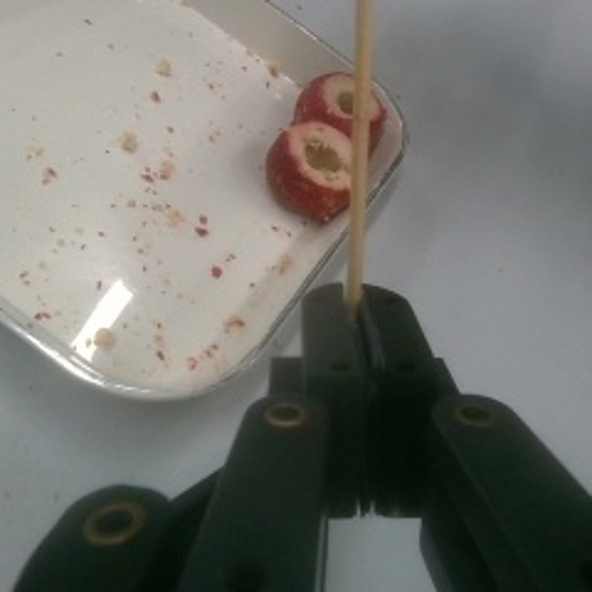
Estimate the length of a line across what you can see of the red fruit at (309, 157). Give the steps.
Real size ≈ 3.0 cm
Opposite edges: (306, 215), (311, 121)
Size in the image = √((311 − 306)² + (215 − 121)²) = 94 px
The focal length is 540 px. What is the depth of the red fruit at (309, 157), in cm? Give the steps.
Distance = focal length × real size / size in the image = 540 × 3.0 / 94 = 17.2 cm
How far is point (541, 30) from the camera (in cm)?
31.6
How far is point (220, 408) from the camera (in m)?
0.137
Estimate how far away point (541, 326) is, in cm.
19.5
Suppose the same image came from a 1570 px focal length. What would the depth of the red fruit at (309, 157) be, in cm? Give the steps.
Distance = focal length × real size / size in the image = 1570 × 3.0 / 94 = 50.1 cm
